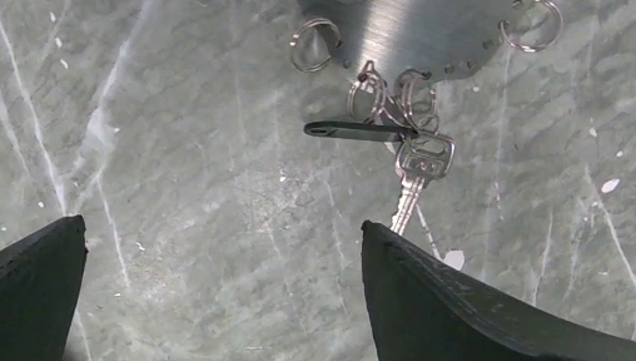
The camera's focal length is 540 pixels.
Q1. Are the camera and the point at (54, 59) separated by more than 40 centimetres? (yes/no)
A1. no

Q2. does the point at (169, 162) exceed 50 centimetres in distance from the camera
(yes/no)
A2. no

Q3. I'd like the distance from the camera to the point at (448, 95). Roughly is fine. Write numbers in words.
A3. twenty-four centimetres

